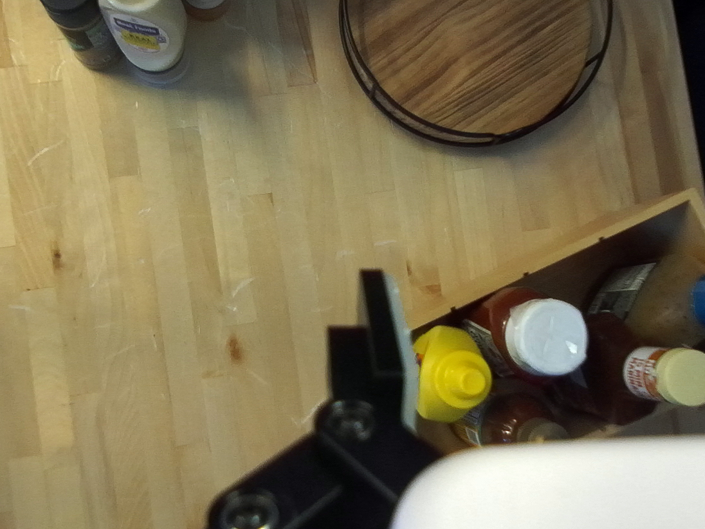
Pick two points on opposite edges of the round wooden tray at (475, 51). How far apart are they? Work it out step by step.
Real size ~ 24.2 cm
Opposite edges: (344, 46), (606, 46)
Size in the image = 606 - 344 = 262 px
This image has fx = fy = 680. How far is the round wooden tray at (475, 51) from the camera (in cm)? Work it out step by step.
Depth = focal length * real size / size in the image = 680 * 24.2 / 262 = 62.8 cm
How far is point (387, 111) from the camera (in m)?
0.60
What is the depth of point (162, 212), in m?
0.60
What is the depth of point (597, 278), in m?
0.61
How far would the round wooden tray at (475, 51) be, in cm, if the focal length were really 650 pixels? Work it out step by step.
Depth = focal length * real size / size in the image = 650 * 24.2 / 262 = 60.0 cm
